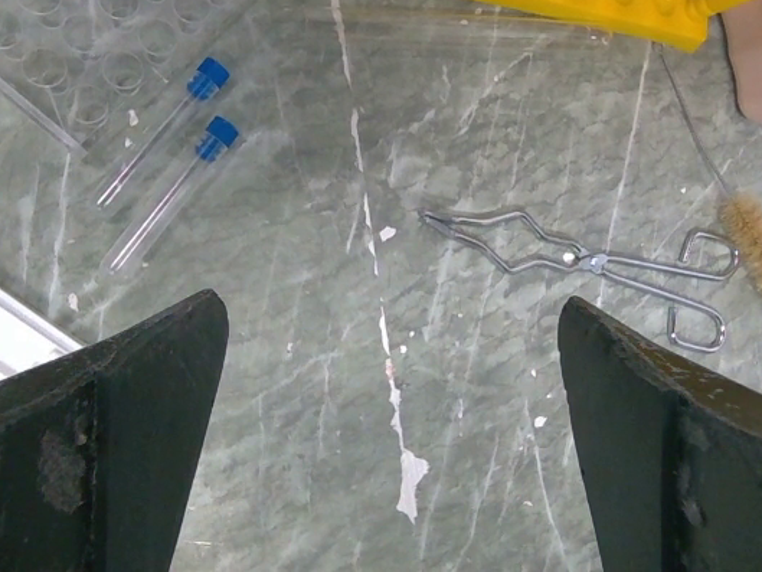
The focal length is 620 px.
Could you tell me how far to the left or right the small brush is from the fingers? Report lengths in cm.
Right: 21.4 cm

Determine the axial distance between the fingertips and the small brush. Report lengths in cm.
17.5 cm

